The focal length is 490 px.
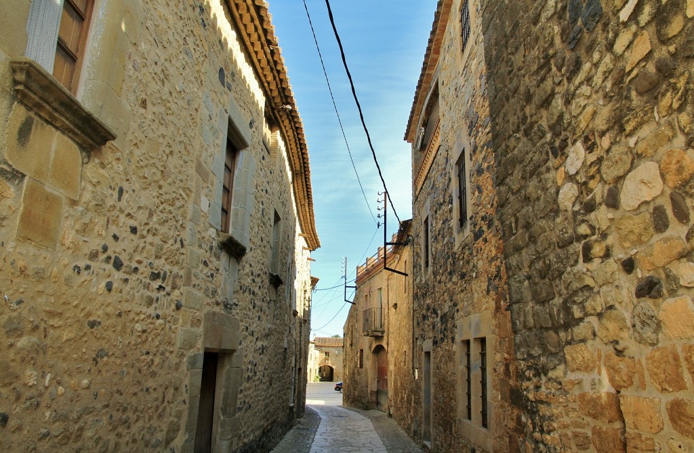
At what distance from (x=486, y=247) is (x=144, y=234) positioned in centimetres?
372

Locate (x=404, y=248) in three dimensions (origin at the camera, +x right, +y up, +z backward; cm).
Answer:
(171, -65, -1433)

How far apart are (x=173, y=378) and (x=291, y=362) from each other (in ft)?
24.9

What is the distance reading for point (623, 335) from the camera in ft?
7.89

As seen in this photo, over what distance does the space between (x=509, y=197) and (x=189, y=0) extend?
11.4 ft

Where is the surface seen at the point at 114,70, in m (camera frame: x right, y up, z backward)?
(-1.56, 1.04, -3.26)

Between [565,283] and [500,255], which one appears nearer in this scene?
[565,283]

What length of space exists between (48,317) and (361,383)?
2090 centimetres

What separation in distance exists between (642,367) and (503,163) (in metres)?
2.13

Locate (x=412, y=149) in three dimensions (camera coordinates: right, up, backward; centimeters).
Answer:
(176, 206, -1303)

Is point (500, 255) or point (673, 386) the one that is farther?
point (500, 255)

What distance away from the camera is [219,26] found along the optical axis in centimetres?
551

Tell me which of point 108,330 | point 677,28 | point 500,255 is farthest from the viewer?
point 500,255

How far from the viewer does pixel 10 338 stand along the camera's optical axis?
2.34 metres

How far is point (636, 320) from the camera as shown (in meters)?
2.29

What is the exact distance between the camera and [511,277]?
3.85 m

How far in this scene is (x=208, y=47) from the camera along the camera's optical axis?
5.14 metres

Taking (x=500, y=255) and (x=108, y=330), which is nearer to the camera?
(x=108, y=330)

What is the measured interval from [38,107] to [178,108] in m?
1.94

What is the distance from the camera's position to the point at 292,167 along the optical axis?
11016mm

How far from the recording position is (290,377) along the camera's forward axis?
37.3ft

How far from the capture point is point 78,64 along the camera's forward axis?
308 cm

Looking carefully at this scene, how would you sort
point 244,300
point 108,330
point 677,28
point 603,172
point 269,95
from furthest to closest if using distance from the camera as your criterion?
point 269,95
point 244,300
point 108,330
point 603,172
point 677,28
